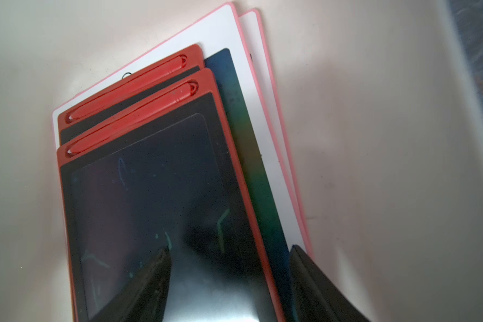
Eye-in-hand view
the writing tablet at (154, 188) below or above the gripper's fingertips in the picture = above
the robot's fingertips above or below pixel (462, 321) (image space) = above
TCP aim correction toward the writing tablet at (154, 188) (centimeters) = left by 5.2, up by 1.6
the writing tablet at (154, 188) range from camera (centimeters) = 12.1
